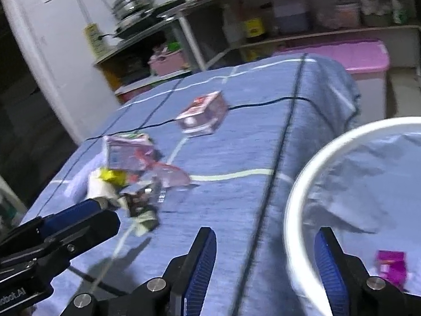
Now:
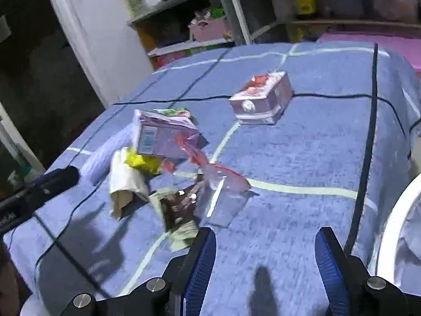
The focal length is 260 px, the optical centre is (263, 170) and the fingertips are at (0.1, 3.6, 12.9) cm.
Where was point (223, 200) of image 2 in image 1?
[172, 193]
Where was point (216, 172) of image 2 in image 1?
[165, 170]
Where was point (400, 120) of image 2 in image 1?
[324, 113]
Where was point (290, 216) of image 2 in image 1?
[220, 195]
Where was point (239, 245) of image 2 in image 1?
[184, 221]
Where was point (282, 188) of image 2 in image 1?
[215, 178]
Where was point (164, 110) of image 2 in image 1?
[127, 135]
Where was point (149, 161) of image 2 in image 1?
[118, 175]
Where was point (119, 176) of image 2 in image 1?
[94, 188]
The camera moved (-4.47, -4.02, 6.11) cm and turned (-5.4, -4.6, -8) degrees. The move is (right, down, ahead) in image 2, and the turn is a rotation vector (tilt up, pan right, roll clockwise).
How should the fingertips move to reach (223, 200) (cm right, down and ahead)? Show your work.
In image 1: (172, 193)
Lens distortion: small
With the camera's turn undone = (172, 193) rotated by (5.4, 4.6, 8) degrees = (194, 157)
Disparity in y = 157 - 200 = -43 px
Pixels from centre = 157 - 170 = -13 px
Depth = (focal length * move down - pixels from centre * move ahead) / disparity = (260 * (-4.02) - (-13) * 6.11) / (-43) = (-1045.2 - (-79.43)) / (-43) = -965.77 / (-43) = 22.5 cm
Right of the camera = (x - centre x) * depth / focal length = (223 - 263) * 22.5 / 260 = -3.5 cm
Down from the camera = (y - centre y) * depth / focal length = (200 - 170) * 22.5 / 260 = 2.6 cm
Offset = (right, down, depth) - fingertips = (-3.5, 2.6, 22.5) - (0.1, 3.6, 12.9) = (-3.6, -1.0, 9.6) cm
If I closed now, would that point be between the fingertips? no
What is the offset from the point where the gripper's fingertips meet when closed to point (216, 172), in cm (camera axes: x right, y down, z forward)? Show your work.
In image 1: (165, 170)
Lens distortion: small
With the camera's turn undone = (165, 170) rotated by (5.4, 4.6, 8) degrees = (190, 134)
Disparity in y = 134 - 172 = -38 px
Pixels from centre = 134 - 170 = -36 px
Depth = (focal length * move down - pixels from centre * move ahead) / disparity = (260 * (-4.02) - (-36) * 6.11) / (-38) = (-1045.2 - (-219.96)) / (-38) = -825.24 / (-38) = 21.7 cm
Right of the camera = (x - centre x) * depth / focal length = (216 - 263) * 21.7 / 260 = -3.9 cm
Down from the camera = (y - centre y) * depth / focal length = (172 - 170) * 21.7 / 260 = 0.2 cm
Offset = (right, down, depth) - fingertips = (-3.9, 0.2, 21.7) - (0.1, 3.6, 12.9) = (-4.0, -3.4, 8.8) cm
If I closed now, would that point be between the fingertips? no
